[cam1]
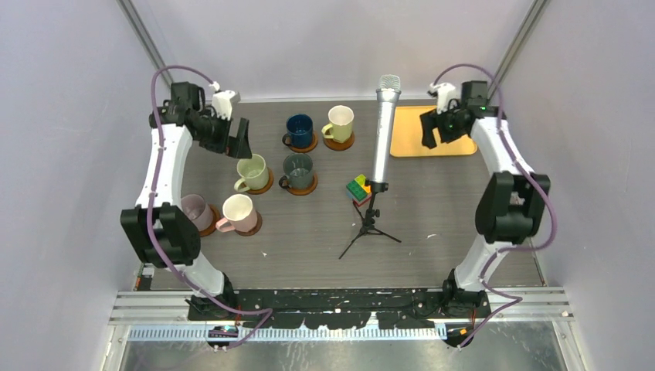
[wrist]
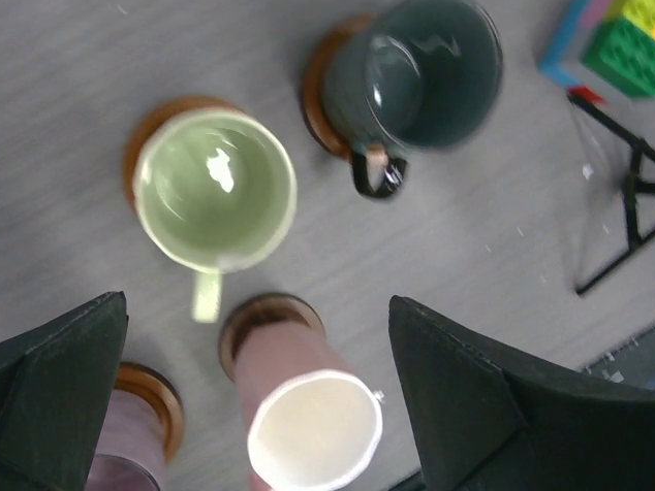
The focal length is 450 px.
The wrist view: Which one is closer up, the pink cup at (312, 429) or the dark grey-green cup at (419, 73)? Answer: the pink cup
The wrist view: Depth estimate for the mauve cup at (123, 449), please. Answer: 27.6 cm
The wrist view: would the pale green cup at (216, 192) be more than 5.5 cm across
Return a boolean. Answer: true
